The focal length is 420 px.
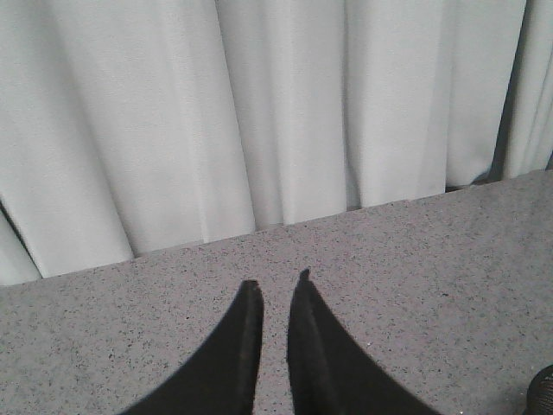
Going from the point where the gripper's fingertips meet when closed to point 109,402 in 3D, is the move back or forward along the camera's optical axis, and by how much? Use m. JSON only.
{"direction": "forward", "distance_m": 0.268}

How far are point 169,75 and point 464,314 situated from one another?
1.262 feet

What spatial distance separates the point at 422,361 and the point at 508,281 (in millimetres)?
155

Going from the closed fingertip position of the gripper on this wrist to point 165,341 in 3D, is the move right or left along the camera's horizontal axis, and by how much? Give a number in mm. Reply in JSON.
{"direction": "left", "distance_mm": 112}

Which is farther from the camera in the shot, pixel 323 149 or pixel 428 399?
pixel 323 149

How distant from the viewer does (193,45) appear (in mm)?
399

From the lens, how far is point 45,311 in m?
0.468

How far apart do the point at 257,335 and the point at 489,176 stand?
690 millimetres

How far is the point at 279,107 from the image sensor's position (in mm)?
491

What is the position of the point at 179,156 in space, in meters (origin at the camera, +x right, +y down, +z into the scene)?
(-0.117, -0.040, 0.512)

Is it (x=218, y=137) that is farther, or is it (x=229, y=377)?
(x=218, y=137)

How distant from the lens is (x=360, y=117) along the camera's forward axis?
0.535m

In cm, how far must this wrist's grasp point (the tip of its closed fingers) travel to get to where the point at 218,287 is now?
38.5

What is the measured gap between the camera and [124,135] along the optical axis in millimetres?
477

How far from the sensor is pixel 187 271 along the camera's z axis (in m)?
0.509

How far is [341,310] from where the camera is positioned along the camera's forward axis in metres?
0.455

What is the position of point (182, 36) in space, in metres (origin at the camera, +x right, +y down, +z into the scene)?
(-0.086, -0.140, 0.391)

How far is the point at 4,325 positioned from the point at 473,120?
635 millimetres

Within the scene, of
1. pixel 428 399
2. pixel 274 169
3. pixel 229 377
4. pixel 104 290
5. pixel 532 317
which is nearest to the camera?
pixel 229 377

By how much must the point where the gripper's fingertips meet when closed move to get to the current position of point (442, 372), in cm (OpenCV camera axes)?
(15.2, 13.4, 27.8)

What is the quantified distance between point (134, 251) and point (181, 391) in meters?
0.521

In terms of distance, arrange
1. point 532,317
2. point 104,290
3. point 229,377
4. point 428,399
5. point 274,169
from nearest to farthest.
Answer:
point 229,377 → point 428,399 → point 532,317 → point 104,290 → point 274,169

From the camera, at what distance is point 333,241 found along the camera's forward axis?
1.780 feet

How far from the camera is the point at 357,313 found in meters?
0.452

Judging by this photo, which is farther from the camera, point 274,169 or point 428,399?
point 274,169

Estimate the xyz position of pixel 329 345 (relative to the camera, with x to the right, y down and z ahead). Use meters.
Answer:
(0.010, 0.029, 0.081)

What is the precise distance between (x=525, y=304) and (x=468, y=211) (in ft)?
0.517
